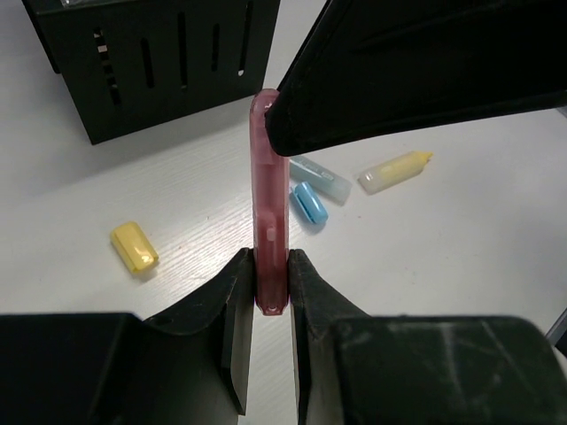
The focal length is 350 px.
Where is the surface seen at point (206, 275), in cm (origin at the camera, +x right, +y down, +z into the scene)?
(-6.6, 4.8, 28.8)

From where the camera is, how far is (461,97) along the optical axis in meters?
0.085

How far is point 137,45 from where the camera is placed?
0.261 meters

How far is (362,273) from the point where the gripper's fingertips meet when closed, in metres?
0.191

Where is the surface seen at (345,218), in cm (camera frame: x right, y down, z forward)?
(5.9, 0.1, 34.4)

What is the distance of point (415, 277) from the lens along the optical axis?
330 millimetres

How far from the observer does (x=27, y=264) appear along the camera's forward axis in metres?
0.262

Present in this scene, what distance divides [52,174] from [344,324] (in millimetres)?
340

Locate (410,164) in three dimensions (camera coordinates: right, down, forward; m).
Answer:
(0.138, -0.059, 0.382)

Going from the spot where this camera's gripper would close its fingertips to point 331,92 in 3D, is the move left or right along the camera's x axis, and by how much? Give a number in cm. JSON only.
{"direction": "right", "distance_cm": 1.8}

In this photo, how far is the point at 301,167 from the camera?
347 millimetres

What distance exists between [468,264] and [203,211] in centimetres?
26.8

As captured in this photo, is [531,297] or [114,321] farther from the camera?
[531,297]

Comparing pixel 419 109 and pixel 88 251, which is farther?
pixel 88 251

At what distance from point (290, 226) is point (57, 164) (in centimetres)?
21.5

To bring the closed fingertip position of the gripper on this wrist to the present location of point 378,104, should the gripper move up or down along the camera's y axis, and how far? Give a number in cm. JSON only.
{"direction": "up", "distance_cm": 4.6}

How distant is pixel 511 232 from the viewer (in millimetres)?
383

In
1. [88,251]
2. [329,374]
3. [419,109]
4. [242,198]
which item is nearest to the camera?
[329,374]

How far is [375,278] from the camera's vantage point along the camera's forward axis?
32.1 centimetres

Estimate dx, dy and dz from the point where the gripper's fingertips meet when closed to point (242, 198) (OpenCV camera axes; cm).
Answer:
(-3.5, -3.4, 17.9)

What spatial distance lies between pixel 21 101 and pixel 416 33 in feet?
1.237

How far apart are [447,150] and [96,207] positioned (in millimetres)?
389

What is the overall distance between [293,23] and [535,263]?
0.421 m

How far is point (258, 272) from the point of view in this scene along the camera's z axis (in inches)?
4.47

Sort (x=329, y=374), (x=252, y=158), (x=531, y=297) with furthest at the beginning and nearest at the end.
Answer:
(x=531, y=297), (x=252, y=158), (x=329, y=374)

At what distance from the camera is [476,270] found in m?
0.350

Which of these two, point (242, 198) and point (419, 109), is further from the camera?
point (242, 198)
